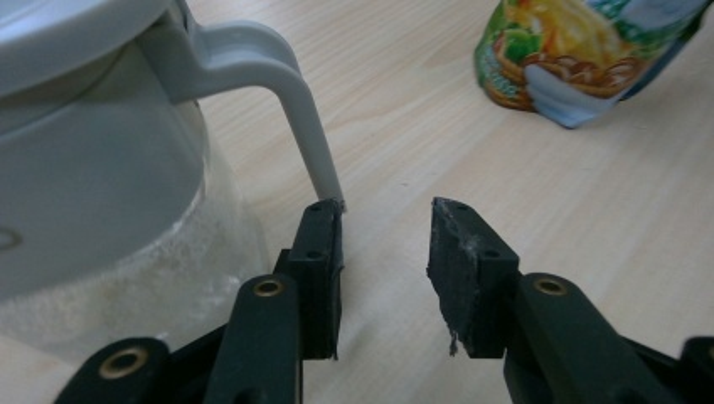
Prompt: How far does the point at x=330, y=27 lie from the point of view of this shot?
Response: 11.0 in

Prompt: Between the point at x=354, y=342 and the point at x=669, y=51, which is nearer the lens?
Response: The point at x=354, y=342

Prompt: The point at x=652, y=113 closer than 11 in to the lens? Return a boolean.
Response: True

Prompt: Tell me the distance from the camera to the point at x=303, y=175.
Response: 7.3 in

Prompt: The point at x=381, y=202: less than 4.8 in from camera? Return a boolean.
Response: False

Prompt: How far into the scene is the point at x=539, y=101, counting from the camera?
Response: 7.6 in

